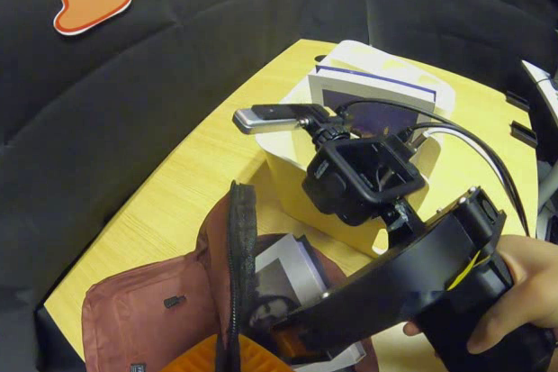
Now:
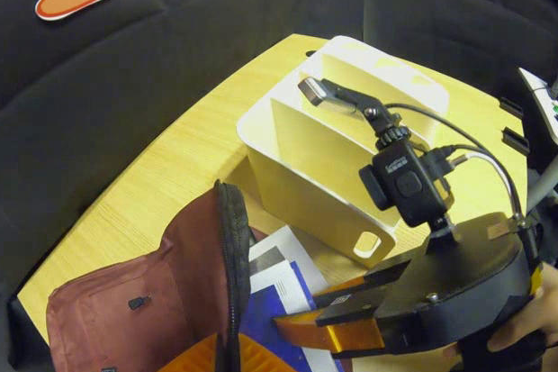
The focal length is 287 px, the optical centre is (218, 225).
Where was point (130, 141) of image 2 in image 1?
[151, 151]
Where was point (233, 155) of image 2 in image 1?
[251, 161]
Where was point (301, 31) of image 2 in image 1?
[308, 36]
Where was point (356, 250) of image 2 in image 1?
[375, 248]
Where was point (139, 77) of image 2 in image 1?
[156, 89]
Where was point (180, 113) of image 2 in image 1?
[197, 123]
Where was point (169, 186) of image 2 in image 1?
[191, 193]
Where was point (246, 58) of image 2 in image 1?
[257, 65]
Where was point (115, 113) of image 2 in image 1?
[136, 125]
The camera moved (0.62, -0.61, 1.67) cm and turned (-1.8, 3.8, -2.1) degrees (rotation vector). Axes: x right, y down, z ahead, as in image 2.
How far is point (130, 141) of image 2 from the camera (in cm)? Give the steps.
Same point in image 1: (151, 151)
Lens distortion: too large to triangulate
Depth by eye ≈ 54.1 cm
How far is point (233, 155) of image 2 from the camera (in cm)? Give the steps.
Same point in image 1: (251, 161)
Lens distortion: too large to triangulate
Depth by eye ≈ 56.3 cm
